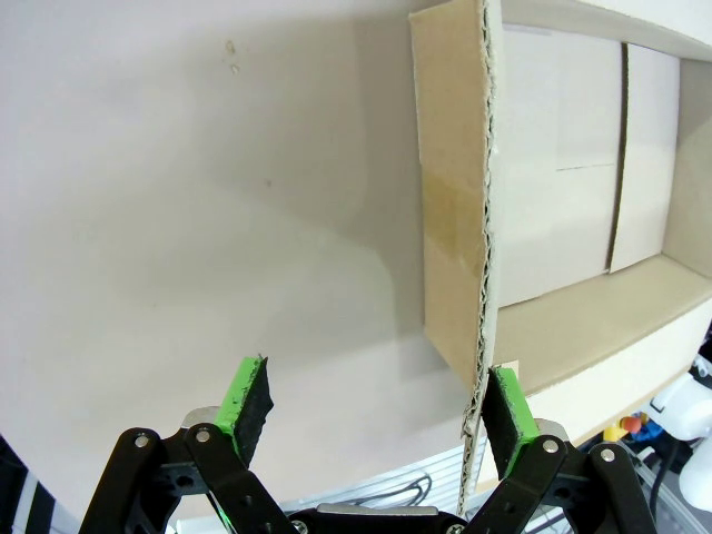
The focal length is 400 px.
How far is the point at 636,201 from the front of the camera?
1.147 feet

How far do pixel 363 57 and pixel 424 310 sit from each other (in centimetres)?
20.4

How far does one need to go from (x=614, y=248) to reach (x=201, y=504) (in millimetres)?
504

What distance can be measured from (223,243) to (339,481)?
0.958 ft

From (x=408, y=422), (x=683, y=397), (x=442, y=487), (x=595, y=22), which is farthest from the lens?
(x=442, y=487)

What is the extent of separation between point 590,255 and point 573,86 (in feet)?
0.56

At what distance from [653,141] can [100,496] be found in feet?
1.59

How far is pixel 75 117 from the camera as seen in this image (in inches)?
7.80

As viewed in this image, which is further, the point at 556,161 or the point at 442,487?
the point at 442,487

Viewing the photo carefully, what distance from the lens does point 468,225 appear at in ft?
0.70

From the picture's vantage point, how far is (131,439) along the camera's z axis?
8.8 cm

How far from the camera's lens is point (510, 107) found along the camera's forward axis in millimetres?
270

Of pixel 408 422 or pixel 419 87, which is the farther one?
pixel 408 422

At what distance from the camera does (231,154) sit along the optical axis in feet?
0.79

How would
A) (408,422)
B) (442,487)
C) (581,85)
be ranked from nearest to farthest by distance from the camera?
1. (581,85)
2. (408,422)
3. (442,487)

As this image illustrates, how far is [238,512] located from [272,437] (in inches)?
11.87

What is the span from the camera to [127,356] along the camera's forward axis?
0.903ft

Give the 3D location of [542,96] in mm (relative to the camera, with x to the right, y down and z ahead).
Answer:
(146, -138, 274)

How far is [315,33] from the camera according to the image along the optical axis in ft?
0.73

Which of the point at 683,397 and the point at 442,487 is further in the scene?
the point at 442,487

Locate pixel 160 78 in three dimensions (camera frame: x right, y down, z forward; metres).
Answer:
(-0.120, -0.118, 0.207)

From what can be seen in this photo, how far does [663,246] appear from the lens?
0.40 metres

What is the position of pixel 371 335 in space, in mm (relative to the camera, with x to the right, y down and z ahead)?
(12, 51, 328)
